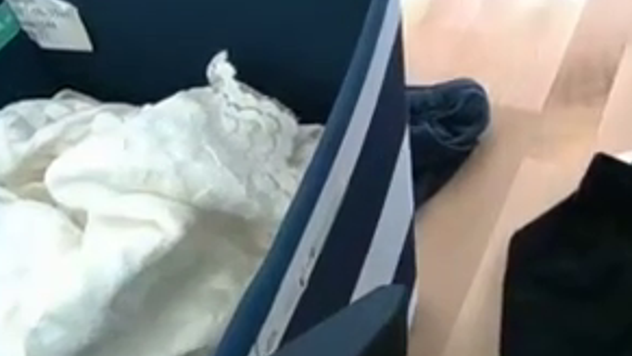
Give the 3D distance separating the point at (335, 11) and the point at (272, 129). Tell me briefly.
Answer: ~6.0 cm
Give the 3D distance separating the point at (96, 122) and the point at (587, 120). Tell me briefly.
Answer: ~36.4 cm
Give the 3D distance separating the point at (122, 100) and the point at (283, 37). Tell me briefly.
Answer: ~13.8 cm
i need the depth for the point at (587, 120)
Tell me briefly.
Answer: The depth is 54.3 cm.
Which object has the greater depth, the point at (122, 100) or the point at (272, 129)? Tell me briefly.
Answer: The point at (122, 100) is further away.
